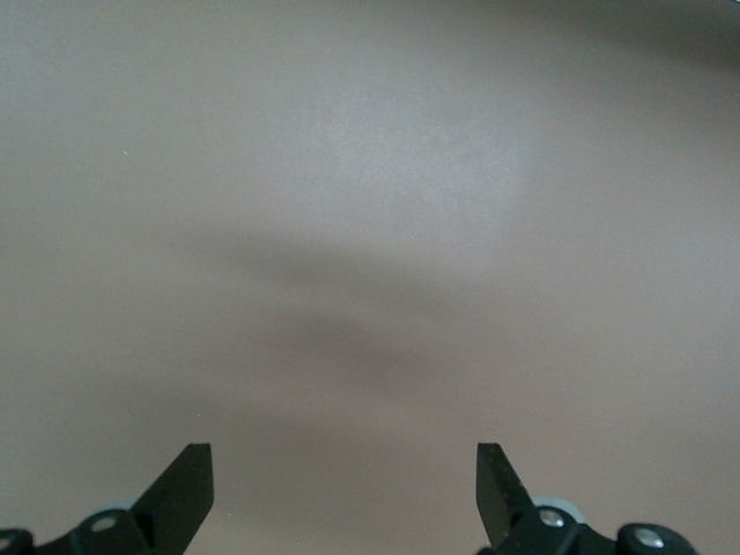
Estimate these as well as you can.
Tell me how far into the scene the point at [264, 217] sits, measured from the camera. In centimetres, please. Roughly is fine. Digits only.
45
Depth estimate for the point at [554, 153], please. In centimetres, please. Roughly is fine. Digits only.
43
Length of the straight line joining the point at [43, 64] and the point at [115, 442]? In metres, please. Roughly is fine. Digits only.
0.40
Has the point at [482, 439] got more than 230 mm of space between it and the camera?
Yes.
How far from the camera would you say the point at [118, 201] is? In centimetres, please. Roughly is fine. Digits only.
45
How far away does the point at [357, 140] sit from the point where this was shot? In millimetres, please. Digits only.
435
